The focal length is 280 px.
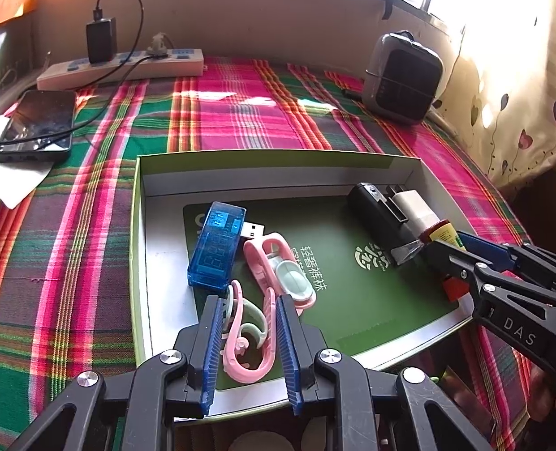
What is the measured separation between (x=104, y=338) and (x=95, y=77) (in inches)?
13.66

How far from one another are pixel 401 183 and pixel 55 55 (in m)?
0.633

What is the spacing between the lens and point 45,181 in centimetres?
16.0

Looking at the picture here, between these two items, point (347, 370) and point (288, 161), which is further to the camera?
point (288, 161)

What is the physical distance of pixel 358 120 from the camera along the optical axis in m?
0.339

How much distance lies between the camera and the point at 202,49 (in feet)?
1.402

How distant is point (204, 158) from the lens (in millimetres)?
167

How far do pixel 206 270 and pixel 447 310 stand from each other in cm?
17.2

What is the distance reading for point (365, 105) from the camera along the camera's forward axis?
14.94 inches

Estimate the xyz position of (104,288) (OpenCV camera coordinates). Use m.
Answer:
(-0.094, 0.034, 0.126)

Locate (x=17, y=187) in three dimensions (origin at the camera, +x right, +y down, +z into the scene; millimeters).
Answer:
(-183, -30, 130)

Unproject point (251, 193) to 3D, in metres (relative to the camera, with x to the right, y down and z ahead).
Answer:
(-0.019, -0.022, 0.193)

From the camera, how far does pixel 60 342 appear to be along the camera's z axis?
0.100m

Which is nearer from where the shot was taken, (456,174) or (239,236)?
(239,236)

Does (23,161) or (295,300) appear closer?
(295,300)

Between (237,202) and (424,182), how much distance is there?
174mm

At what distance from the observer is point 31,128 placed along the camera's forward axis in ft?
0.543

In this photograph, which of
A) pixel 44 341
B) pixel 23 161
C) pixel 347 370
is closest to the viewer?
pixel 347 370

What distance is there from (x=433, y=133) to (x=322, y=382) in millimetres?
487

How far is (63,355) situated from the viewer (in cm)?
9.6

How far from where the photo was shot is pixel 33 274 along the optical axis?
0.115m

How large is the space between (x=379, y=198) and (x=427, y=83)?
283 millimetres

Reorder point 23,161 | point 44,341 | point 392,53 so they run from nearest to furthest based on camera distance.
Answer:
point 44,341 < point 23,161 < point 392,53
